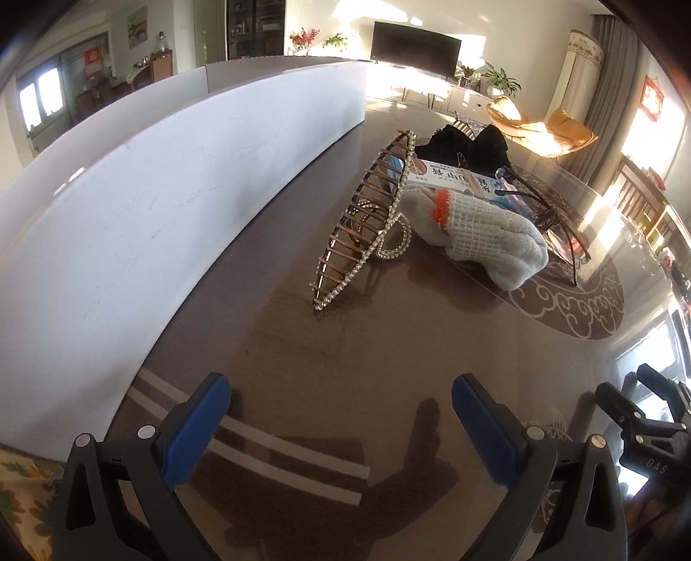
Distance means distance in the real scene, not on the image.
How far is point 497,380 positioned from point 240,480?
0.504 feet

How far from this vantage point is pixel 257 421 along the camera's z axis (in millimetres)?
117

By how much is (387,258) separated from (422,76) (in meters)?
3.160

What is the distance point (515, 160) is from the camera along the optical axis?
36.1 centimetres

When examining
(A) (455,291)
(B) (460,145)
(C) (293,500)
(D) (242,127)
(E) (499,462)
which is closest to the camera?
(E) (499,462)

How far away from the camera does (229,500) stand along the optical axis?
3.58 inches

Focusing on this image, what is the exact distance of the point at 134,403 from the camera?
0.109 metres

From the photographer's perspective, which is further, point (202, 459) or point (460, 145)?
point (460, 145)

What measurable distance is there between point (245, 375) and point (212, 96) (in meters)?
0.152

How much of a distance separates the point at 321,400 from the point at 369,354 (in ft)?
0.120

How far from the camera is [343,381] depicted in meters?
0.134

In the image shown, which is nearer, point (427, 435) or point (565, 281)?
point (427, 435)

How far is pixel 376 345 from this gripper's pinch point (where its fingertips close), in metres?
0.027

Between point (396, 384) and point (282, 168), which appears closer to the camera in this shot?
point (396, 384)

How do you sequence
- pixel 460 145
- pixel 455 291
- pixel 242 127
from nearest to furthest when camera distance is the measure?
pixel 242 127 → pixel 455 291 → pixel 460 145

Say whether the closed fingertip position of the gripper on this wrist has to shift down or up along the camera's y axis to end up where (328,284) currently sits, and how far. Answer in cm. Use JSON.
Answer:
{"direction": "up", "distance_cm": 4.2}

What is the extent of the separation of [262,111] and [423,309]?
0.553 feet

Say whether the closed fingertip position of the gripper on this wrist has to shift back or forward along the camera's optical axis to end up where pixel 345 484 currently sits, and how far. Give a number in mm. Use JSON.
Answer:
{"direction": "back", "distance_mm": 28}

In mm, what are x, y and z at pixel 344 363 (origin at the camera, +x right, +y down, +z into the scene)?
(1, 36, 139)

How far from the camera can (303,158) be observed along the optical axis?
228 mm

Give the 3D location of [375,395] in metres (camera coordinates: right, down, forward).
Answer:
(0.017, 0.051, 0.130)

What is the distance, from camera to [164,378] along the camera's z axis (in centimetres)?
12.1

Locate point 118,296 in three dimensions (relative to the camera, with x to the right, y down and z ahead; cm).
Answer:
(-11.0, 0.0, 9.7)

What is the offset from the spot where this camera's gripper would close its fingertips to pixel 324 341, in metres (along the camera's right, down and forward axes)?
(-0.009, -0.010, 0.015)

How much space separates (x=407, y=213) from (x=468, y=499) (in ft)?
0.636

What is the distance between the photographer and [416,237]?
0.199 meters

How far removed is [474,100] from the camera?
6.610 feet
